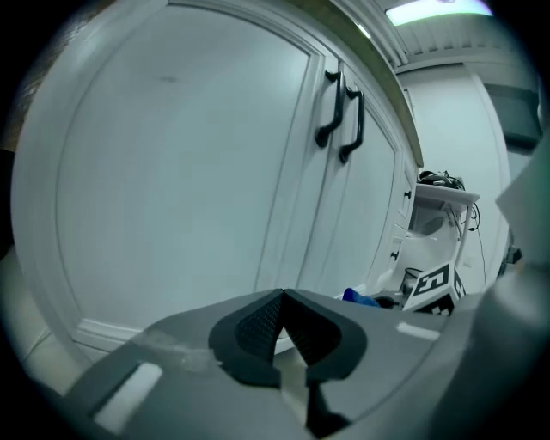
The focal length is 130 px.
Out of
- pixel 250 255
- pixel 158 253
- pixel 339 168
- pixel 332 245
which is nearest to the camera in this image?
pixel 158 253

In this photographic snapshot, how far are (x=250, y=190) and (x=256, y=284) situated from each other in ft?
0.277

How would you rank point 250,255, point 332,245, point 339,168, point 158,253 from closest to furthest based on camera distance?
point 158,253 → point 250,255 → point 339,168 → point 332,245

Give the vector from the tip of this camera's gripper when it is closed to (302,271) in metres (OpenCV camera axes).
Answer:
(0.020, -0.001, 0.028)

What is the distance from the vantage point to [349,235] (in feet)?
0.570

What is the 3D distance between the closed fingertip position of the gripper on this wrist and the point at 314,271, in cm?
5.4

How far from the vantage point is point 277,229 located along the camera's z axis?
0.113 meters

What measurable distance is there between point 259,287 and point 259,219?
0.213 ft

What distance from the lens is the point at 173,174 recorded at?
0.224 ft

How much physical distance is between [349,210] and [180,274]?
0.195 meters

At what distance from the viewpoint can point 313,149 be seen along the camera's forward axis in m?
0.112

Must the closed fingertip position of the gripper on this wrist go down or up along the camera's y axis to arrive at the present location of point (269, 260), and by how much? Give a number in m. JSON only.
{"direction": "up", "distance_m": 0.020}

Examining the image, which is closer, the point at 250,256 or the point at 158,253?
the point at 158,253

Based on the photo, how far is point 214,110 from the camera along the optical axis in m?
0.069

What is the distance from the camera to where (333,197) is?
0.137m

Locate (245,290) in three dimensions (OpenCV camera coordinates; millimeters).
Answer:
(-29, 61, 110)

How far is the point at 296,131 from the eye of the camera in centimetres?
10.1

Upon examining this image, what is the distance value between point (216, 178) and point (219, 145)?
2.3 cm

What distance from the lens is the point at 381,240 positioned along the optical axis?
0.258 m

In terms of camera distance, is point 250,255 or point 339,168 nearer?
point 250,255

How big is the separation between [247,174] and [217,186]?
2.3cm

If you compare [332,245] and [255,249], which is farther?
[332,245]

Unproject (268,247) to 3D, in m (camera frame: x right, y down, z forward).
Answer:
(-0.008, 0.021, 0.113)

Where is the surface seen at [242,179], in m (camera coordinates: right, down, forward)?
(-0.026, -0.033, 0.092)

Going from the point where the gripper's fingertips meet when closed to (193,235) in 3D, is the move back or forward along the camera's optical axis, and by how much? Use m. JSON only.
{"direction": "back", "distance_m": 0.027}

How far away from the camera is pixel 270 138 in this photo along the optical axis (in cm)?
9.4

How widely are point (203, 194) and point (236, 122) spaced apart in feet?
0.193
